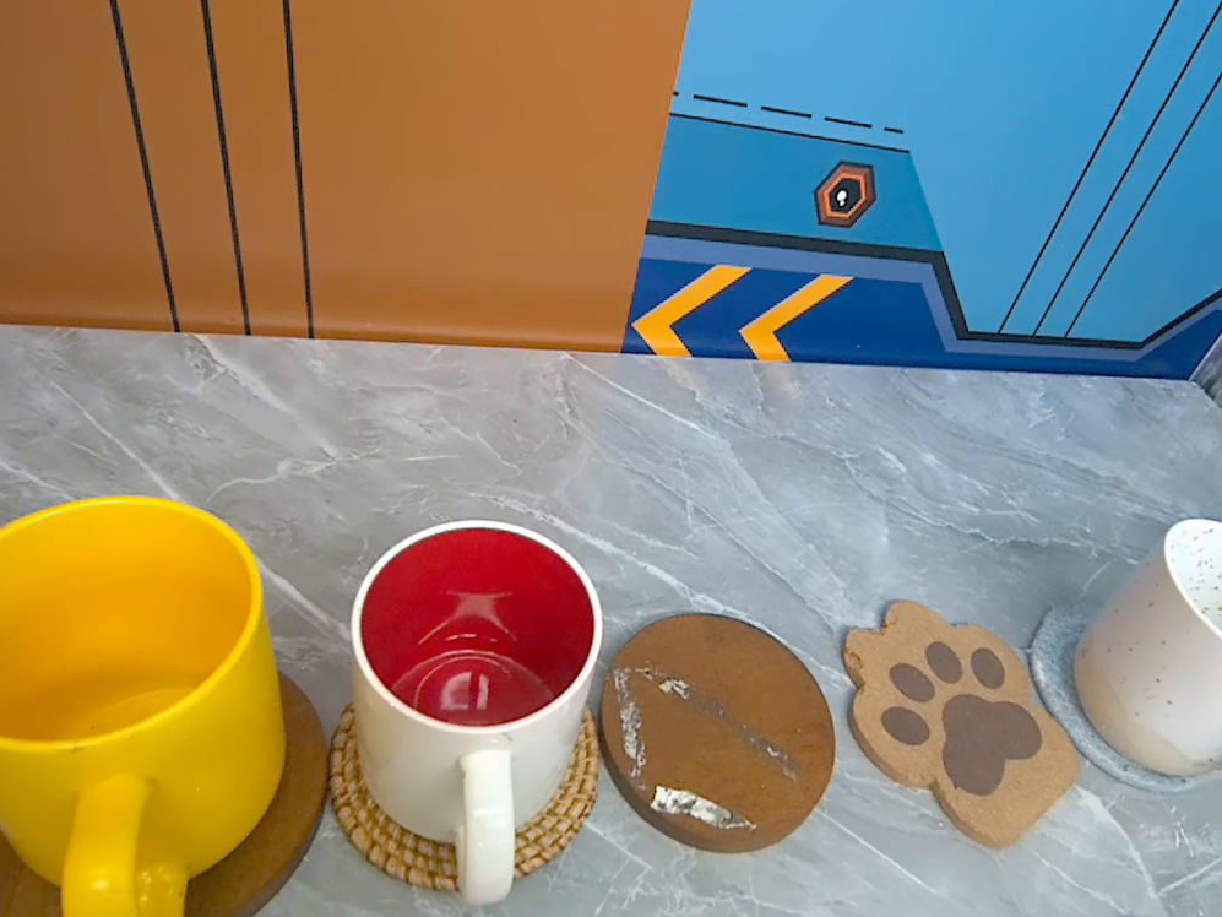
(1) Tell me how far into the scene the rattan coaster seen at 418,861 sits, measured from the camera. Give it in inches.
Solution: Roughly 12.0in.
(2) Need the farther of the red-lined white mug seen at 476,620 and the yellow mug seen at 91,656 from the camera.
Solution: The red-lined white mug.
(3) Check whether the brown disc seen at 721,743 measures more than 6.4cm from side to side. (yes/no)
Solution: Yes.
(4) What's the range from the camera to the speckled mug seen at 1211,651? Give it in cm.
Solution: Roughly 36.4cm.
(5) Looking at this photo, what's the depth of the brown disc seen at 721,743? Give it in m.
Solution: Roughly 0.364m.
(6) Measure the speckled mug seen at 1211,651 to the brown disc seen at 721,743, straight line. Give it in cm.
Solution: Roughly 22.0cm.
